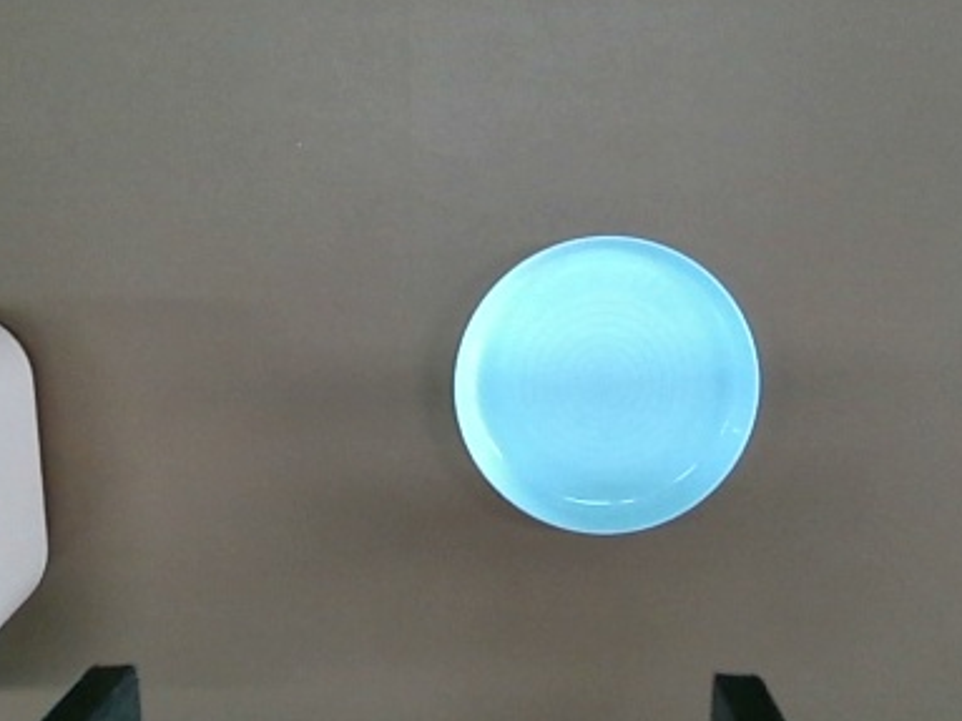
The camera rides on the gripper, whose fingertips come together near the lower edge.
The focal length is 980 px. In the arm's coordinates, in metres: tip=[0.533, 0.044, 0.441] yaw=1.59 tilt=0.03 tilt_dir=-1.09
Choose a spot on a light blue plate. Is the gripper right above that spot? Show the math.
Light blue plate: pixel (606, 375)
Spot straight below the gripper: (493, 348)
Error right in the image ≈ 0.069 m
Error up in the image ≈ -0.018 m
Image right, in the arm's axes = (cos(yaw), sin(yaw)) = (cos(1.59), sin(1.59)) = (-0.019, 1.000)
Image up, in the arm's axes = (-sin(yaw), cos(yaw)) = (-1.000, -0.019)
Move = error right × image right + error up × image up = 0.069 × (-0.019, 1.000) + (-0.018) × (-1.000, -0.019) = (0.017, 0.069) m
Goal = tip + move = (0.533, 0.044) + (0.017, 0.069) = (0.550, 0.113) m
Distance to move = √(0.017² + 0.069²) = 0.071 m
Lined up (within 0.02 m)? 0.071 ≥ 0.02, so no
